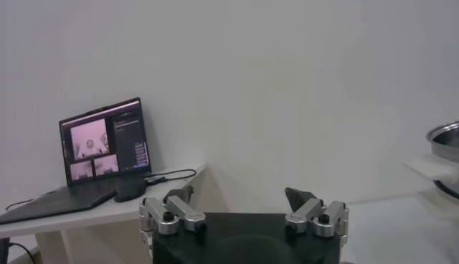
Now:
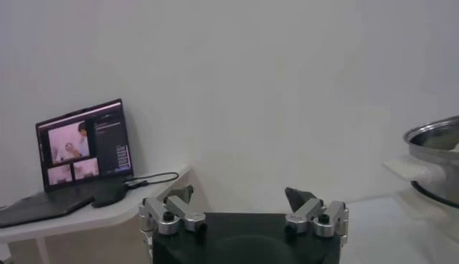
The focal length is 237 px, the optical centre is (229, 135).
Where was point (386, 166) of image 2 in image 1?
[408, 165]
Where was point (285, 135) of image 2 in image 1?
[301, 133]
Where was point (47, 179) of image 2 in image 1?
[70, 174]
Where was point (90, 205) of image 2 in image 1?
[113, 199]
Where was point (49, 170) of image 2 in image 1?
[71, 166]
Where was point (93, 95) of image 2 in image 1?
[113, 94]
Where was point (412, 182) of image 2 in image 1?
[436, 182]
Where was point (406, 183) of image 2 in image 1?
[429, 183]
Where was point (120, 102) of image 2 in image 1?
[139, 101]
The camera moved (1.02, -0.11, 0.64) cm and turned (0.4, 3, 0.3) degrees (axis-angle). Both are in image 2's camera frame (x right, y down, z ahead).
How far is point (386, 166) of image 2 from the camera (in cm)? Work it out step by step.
In image 1: (408, 165)
Lens distortion: small
With the camera's turn undone = (408, 165) rotated by (-0.4, -3, -0.3) degrees = (390, 165)
Parallax in x = 390 - 386 = 4 px, too small to triangulate
Estimated depth ≈ 37.0 cm
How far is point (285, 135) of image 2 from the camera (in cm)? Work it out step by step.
In image 1: (301, 133)
Lens distortion: small
With the camera's turn undone = (301, 133) rotated by (-0.4, -3, -0.3) degrees = (288, 134)
Parallax in x = 288 - 285 = 3 px, too small to triangulate
Estimated depth ≈ 71.0 cm
